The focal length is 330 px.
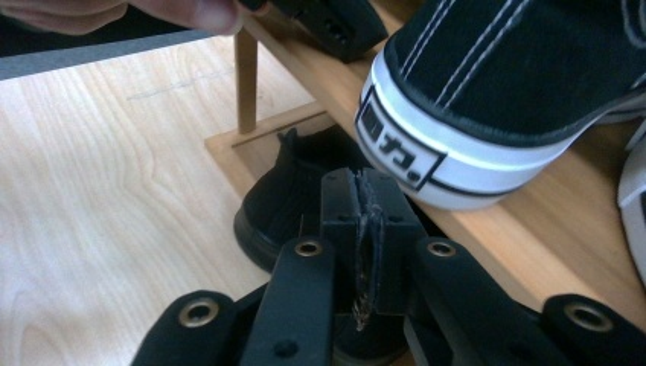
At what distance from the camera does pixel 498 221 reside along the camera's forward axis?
0.116 metres

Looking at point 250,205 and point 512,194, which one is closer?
point 512,194

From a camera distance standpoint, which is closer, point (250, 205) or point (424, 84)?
point (424, 84)

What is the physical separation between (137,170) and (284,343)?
32.4cm

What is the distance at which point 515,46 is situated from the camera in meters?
0.088

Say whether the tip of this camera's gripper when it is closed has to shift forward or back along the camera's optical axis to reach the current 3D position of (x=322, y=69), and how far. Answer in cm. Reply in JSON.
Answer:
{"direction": "forward", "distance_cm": 3.6}

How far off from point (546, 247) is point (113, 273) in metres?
0.289

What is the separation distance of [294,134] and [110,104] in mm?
276

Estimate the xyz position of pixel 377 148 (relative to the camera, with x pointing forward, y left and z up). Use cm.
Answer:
(11.0, -1.8, 1.1)

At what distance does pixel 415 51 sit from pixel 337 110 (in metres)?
0.043

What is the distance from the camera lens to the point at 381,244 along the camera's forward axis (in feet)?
0.255

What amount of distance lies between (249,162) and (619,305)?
0.986ft

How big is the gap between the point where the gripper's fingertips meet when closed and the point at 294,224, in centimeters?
12.4

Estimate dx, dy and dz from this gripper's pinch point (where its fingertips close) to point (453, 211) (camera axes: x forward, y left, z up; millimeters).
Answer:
(3, -37, -3)

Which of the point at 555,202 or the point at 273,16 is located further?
the point at 273,16

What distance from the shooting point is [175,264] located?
275 millimetres

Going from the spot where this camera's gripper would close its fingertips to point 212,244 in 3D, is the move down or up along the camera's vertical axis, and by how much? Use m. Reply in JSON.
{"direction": "down", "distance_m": 0.048}

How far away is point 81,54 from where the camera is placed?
1086mm

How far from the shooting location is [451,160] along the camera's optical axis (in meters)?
0.099

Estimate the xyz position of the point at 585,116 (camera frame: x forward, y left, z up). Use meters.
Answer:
(0.097, -0.078, 0.020)

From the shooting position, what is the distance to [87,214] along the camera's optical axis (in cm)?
28.6

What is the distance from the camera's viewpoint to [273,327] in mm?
53

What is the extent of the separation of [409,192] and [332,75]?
2.89 inches

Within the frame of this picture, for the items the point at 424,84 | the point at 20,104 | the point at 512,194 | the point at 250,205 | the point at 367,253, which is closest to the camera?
the point at 367,253

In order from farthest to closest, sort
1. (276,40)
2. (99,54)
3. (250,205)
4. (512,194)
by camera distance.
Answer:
1. (99,54)
2. (250,205)
3. (276,40)
4. (512,194)

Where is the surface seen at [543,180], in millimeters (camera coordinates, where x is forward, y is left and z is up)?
(136, -91, 1)

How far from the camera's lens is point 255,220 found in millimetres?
245
